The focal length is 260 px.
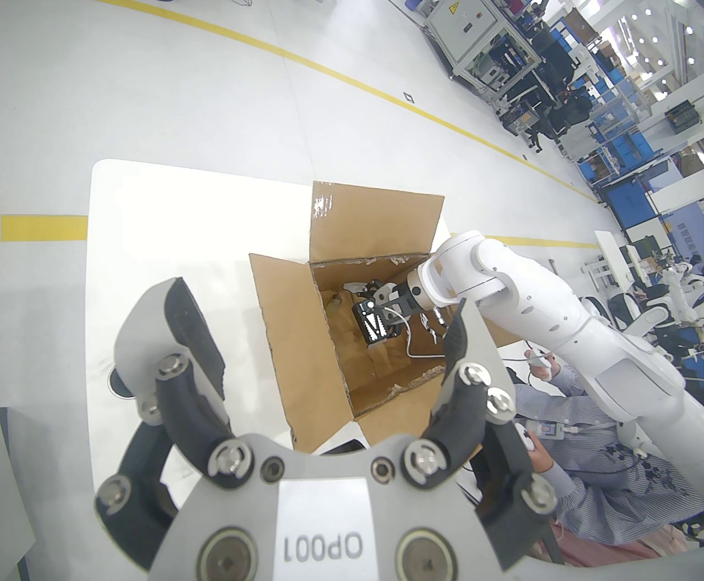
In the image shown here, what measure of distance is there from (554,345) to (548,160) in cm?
707.2

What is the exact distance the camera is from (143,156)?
1127 mm

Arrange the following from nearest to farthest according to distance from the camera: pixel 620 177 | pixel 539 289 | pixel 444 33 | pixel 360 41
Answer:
pixel 539 289 < pixel 360 41 < pixel 444 33 < pixel 620 177

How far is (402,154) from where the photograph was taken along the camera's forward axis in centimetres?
229.1

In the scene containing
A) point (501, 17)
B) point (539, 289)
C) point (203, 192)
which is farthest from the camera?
point (501, 17)

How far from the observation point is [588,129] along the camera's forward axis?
17.442 feet

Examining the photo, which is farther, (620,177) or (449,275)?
(620,177)

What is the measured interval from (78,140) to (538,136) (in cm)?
753.9

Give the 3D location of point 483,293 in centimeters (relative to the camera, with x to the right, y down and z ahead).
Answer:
(20.9, 0.8, 36.7)

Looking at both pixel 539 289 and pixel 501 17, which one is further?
pixel 501 17

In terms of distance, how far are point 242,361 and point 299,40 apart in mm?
2721

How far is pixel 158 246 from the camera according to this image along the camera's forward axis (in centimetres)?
45.4

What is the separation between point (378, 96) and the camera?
7.989 feet

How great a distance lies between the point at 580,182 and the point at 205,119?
8.375m

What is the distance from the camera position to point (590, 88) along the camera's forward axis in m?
4.793

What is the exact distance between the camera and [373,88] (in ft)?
8.005

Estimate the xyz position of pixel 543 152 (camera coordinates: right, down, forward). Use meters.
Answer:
(4.451, -2.879, 5.333)

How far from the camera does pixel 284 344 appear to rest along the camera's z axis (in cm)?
30.6

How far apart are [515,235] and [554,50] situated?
340.1 cm

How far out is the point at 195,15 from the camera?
1.573 meters

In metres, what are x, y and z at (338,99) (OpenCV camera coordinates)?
(0.029, -1.510, 2.068)

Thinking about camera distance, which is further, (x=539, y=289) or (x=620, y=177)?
(x=620, y=177)

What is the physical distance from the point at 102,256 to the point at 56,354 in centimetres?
61.5
